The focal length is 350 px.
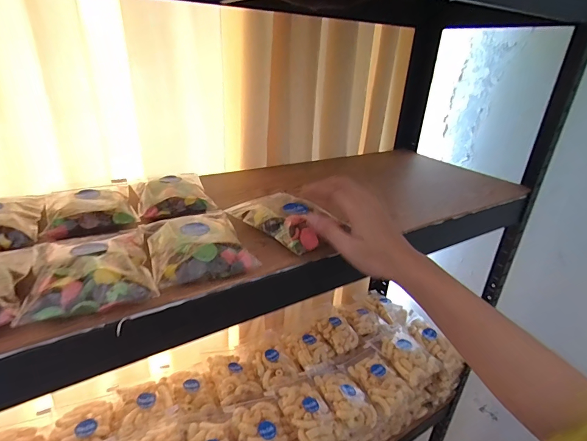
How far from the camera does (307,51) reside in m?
0.610

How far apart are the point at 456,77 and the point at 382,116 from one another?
0.738 feet

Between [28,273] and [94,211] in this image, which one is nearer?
[28,273]

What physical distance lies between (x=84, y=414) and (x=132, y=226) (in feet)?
1.205

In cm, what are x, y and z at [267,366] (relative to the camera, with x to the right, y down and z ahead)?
(-5.2, 28.7, 68.3)

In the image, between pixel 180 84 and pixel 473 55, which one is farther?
pixel 473 55

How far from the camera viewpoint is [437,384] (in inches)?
30.45

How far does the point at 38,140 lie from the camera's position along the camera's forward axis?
0.483 metres

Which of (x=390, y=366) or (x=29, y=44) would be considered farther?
(x=390, y=366)

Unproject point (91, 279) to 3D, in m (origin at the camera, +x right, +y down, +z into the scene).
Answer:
(-0.157, 0.046, 0.269)

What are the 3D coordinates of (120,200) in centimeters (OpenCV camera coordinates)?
(-20.9, -2.4, 42.1)

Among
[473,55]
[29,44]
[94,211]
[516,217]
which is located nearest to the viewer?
[94,211]

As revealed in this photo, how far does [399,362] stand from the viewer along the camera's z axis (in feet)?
2.270

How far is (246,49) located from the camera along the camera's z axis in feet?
1.846

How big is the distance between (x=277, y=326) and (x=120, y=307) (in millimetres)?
630

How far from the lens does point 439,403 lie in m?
0.783

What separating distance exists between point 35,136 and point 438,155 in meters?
0.849

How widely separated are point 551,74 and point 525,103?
0.091 m

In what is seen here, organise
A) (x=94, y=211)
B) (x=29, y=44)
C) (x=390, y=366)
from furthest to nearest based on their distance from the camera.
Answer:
(x=390, y=366) → (x=29, y=44) → (x=94, y=211)

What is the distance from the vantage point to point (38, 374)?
2.386 ft

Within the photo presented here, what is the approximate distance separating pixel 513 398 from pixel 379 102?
622 mm

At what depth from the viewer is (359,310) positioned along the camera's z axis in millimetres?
854

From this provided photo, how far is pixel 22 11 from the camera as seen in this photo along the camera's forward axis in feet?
1.383
